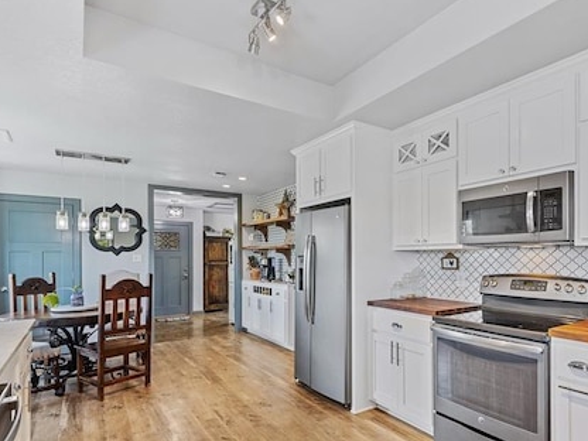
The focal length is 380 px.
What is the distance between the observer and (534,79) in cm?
225

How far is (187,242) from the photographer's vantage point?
30.0 feet

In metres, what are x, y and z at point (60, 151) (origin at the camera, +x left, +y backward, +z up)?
(2.58, -4.85, 0.75)

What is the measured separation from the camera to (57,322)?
3965 millimetres

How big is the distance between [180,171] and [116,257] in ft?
5.99

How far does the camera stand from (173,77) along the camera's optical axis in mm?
2712

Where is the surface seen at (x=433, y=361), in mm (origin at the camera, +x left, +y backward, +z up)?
(-991, -2507, -996)

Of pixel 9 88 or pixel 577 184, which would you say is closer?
pixel 577 184

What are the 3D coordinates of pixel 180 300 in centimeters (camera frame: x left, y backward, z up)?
(245, -888, -181)

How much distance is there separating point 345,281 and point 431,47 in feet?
6.26

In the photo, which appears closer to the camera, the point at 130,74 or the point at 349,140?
the point at 130,74

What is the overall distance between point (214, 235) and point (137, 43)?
7330 millimetres

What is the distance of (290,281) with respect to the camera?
558 cm

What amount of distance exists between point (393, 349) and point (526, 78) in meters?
2.17

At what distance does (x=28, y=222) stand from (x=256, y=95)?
4549 mm

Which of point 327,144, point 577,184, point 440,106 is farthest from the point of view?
point 327,144

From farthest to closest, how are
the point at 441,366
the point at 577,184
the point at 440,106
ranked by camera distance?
the point at 440,106, the point at 441,366, the point at 577,184

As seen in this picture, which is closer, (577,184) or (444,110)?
(577,184)

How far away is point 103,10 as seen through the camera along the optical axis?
99.0 inches

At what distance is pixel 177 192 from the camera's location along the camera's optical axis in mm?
6869

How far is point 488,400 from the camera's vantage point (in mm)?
2068

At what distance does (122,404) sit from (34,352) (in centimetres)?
103

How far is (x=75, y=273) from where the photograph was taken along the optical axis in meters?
6.08
